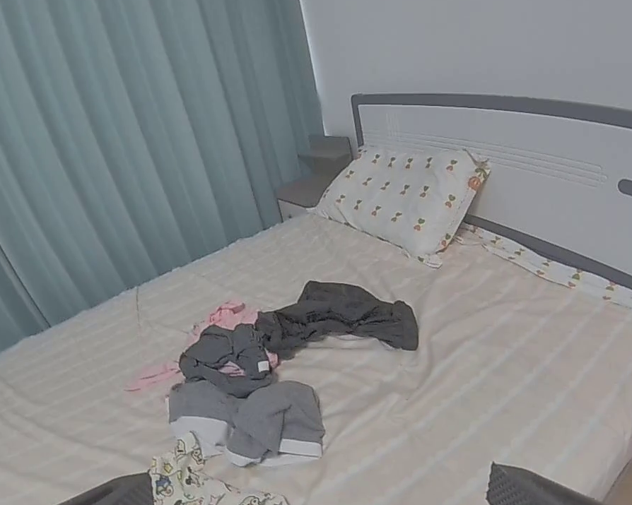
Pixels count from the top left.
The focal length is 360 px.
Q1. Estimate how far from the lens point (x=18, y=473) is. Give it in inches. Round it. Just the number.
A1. 26

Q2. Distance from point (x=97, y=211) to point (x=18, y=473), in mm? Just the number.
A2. 1126

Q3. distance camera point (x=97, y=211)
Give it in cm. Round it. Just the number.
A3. 148

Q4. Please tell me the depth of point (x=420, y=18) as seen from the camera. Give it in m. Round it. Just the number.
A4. 1.16

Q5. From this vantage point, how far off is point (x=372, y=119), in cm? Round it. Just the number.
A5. 159

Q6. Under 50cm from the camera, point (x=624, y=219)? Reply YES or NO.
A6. NO

